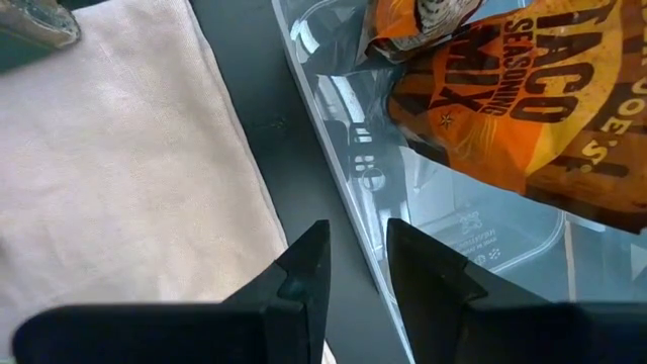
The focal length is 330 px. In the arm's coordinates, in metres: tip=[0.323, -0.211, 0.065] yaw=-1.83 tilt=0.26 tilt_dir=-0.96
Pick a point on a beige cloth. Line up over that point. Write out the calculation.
Beige cloth: pixel (140, 222)
Spot straight below the gripper: (323, 198)
Gap right in the picture ~ -0.088 m
Gap up in the picture ~ -0.008 m
Picture right, in the arm's axes = (cos(yaw), sin(yaw)) = (cos(-1.83), sin(-1.83)) = (-0.256, -0.967)
Picture up, in the arm's axes = (-sin(yaw), cos(yaw)) = (0.967, -0.256)
Move = gap right * picture right + gap up * picture up = -0.088 * (-0.256, -0.967) + (-0.008) * (0.967, -0.256) = (0.015, 0.087) m
New position = tip + move = (0.323, -0.211) + (0.015, 0.087) = (0.338, -0.124) m
Length of the move = sqrt(0.015**2 + 0.087**2) = 0.088 m
Already lined up (within 0.02 m)? 0.088 >= 0.02, so no
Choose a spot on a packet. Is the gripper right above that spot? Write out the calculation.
Packet: pixel (518, 106)
Spot straight below the gripper: (323, 198)
Gap right in the picture ~ 0.045 m
Gap up in the picture ~ 0.043 m
Picture right, in the arm's axes = (cos(yaw), sin(yaw)) = (cos(-1.83), sin(-1.83)) = (-0.256, -0.967)
Picture up, in the arm's axes = (-sin(yaw), cos(yaw)) = (0.967, -0.256)
Move = gap right * picture right + gap up * picture up = 0.045 * (-0.256, -0.967) + 0.043 * (0.967, -0.256) = (0.030, -0.055) m
New position = tip + move = (0.323, -0.211) + (0.030, -0.055) = (0.353, -0.266) m
Length of the move = sqrt(0.030**2 + (-0.055)**2) = 0.063 m
Lined up (within 0.02 m)? 0.063 >= 0.02, so no
